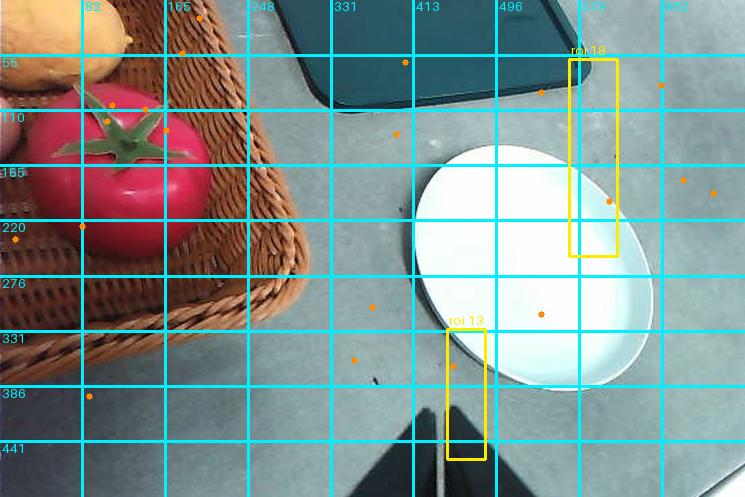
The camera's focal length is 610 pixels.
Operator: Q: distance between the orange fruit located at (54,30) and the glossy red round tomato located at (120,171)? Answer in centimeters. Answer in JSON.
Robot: {"value_cm": 9.9}
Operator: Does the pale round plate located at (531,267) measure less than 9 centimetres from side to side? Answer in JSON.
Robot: {"value": false}
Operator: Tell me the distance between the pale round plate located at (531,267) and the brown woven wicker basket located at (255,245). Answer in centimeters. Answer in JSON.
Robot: {"value_cm": 20.0}
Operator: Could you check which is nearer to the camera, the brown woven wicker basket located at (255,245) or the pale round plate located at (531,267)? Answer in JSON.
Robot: {"value": "brown woven wicker basket"}
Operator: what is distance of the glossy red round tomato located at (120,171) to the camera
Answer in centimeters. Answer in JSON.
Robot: {"value_cm": 27.0}
